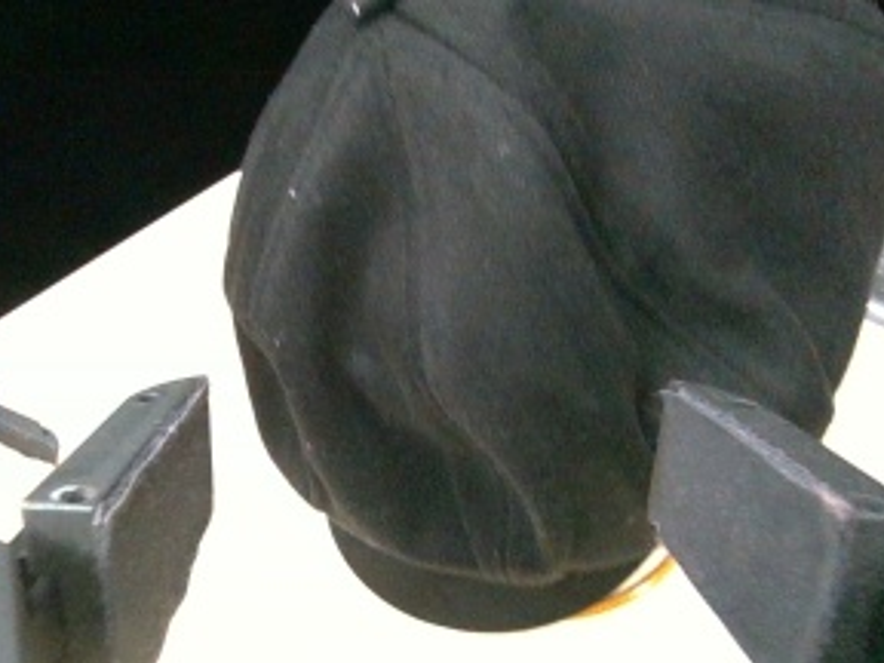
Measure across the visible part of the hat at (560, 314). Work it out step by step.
Physical span ≈ 16.0 cm
Opposite edges: (234, 314), (860, 314)
Span in pixels = 860 − 234 = 626 px
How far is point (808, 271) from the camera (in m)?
0.15
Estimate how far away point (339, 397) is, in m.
0.18
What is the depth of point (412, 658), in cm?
30.9
